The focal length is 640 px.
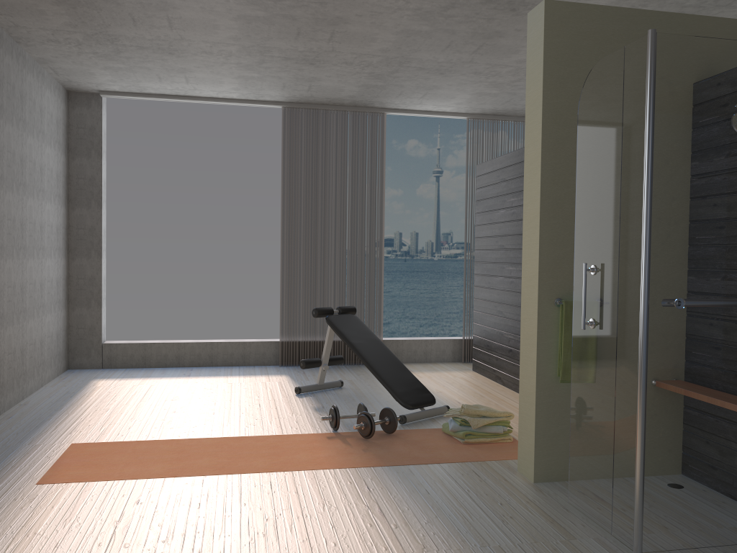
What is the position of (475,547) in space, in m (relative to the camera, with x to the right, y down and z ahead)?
(0.44, 1.11, 2.60)

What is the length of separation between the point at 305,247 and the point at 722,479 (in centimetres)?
482

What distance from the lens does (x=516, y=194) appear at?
18.6 ft

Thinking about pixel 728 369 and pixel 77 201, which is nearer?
pixel 728 369

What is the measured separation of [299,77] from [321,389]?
277 centimetres

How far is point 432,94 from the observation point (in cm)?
623

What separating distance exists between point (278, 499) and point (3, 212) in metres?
3.10

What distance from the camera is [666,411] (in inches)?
100.0

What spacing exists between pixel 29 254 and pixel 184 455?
99.9 inches

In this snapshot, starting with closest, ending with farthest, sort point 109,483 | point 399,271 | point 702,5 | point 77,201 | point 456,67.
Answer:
point 109,483 → point 702,5 → point 456,67 → point 77,201 → point 399,271

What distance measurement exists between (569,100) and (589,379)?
57.1 inches

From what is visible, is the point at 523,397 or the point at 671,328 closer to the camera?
the point at 671,328

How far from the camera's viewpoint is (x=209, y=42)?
4778 millimetres

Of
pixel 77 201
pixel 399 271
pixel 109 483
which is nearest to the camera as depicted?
pixel 109 483

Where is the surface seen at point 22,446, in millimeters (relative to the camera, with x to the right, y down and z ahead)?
(-2098, 1028, 3873)

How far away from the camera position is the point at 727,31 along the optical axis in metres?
3.50

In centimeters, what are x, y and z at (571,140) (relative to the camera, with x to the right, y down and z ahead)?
(106, -71, 334)

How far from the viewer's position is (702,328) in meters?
2.56

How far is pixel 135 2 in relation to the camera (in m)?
4.04

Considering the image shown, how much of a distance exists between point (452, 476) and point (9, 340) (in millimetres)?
3446

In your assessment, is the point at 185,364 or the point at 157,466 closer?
the point at 157,466

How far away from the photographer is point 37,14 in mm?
4278

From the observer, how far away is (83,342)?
6.42 m
